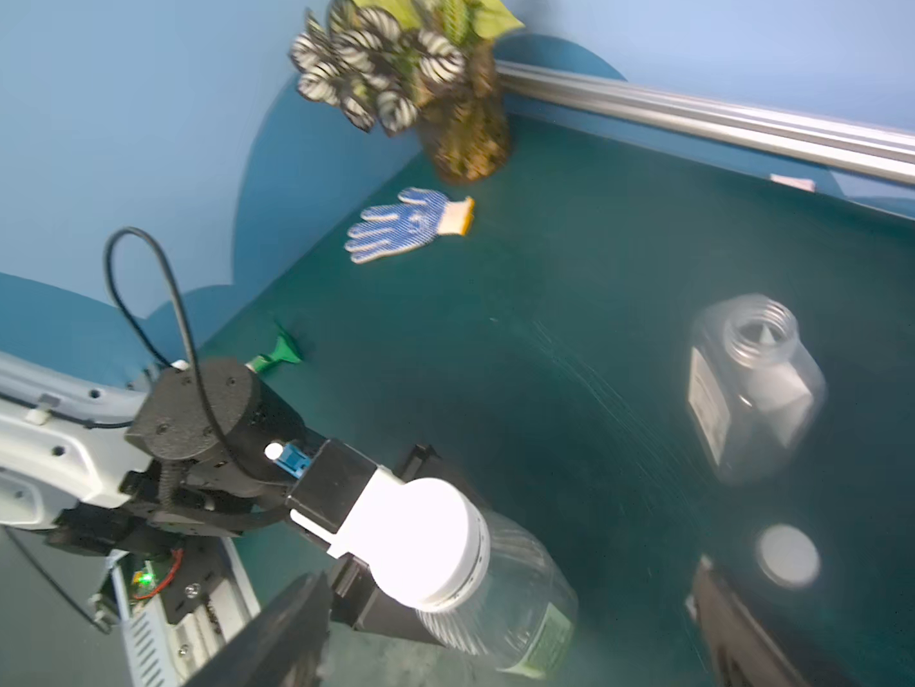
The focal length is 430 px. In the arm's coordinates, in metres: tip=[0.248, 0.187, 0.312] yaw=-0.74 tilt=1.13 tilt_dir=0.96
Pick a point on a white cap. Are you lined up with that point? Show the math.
White cap: at (428, 546)
Spot straight below the gripper: (617, 675)
Error right in the picture ≈ -0.042 m
Error up in the picture ≈ 0.022 m
Picture right, in the arm's axes = (cos(yaw), sin(yaw)) = (cos(-0.74), sin(-0.74)) = (0.738, -0.674)
Picture up, in the arm's axes = (-sin(yaw), cos(yaw)) = (0.674, 0.738)
Move = error right × picture right + error up × picture up = -0.042 × (0.738, -0.674) + 0.022 × (0.674, 0.738) = (-0.016, 0.045) m
Target = tip + move = (0.248, 0.187) + (-0.016, 0.045) = (0.232, 0.232) m
Length of the move = √((-0.016)² + 0.045²) = 0.048 m
Lined up (within 0.02 m)? 0.048 ≥ 0.02, so no
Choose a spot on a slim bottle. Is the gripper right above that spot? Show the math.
Slim bottle: at (523, 619)
Spot straight below the gripper: (617, 675)
Error right in the picture ≈ -0.025 m
Error up in the picture ≈ 0.010 m
Picture right, in the arm's axes = (cos(yaw), sin(yaw)) = (cos(-0.74), sin(-0.74)) = (0.738, -0.674)
Picture up, in the arm's axes = (-sin(yaw), cos(yaw)) = (0.674, 0.738)
Move = error right × picture right + error up × picture up = -0.025 × (0.738, -0.674) + 0.010 × (0.674, 0.738) = (-0.012, 0.024) m
Target = tip + move = (0.248, 0.187) + (-0.012, 0.024) = (0.236, 0.211) m
Length of the move = √((-0.012)² + 0.024²) = 0.027 m
Lined up (within 0.02 m)? 0.027 ≥ 0.02, so no
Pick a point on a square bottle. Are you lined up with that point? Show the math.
Square bottle: at (753, 385)
Spot straight below the gripper: (617, 675)
Error right in the picture ≈ 0.111 m
Error up in the picture ≈ 0.132 m
Picture right, in the arm's axes = (cos(yaw), sin(yaw)) = (cos(-0.74), sin(-0.74)) = (0.738, -0.674)
Picture up, in the arm's axes = (-sin(yaw), cos(yaw)) = (0.674, 0.738)
Move = error right × picture right + error up × picture up = 0.111 × (0.738, -0.674) + 0.132 × (0.674, 0.738) = (0.171, 0.023) m
Target = tip + move = (0.248, 0.187) + (0.171, 0.023) = (0.419, 0.210) m
Length of the move = √(0.171² + 0.023²) = 0.173 m
Lined up (within 0.02 m)? 0.173 ≥ 0.02, so no
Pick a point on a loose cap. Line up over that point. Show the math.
Loose cap: at (789, 556)
Spot straight below the gripper: (617, 675)
Error right in the picture ≈ 0.138 m
Error up in the picture ≈ 0.068 m
Picture right, in the arm's axes = (cos(yaw), sin(yaw)) = (cos(-0.74), sin(-0.74)) = (0.738, -0.674)
Picture up, in the arm's axes = (-sin(yaw), cos(yaw)) = (0.674, 0.738)
Move = error right × picture right + error up × picture up = 0.138 × (0.738, -0.674) + 0.068 × (0.674, 0.738) = (0.148, -0.043) m
Target = tip + move = (0.248, 0.187) + (0.148, -0.043) = (0.396, 0.144) m
Length of the move = √(0.148² + (-0.043)²) = 0.154 m
Lined up already (within 0.02 m)? 0.154 ≥ 0.02, so no
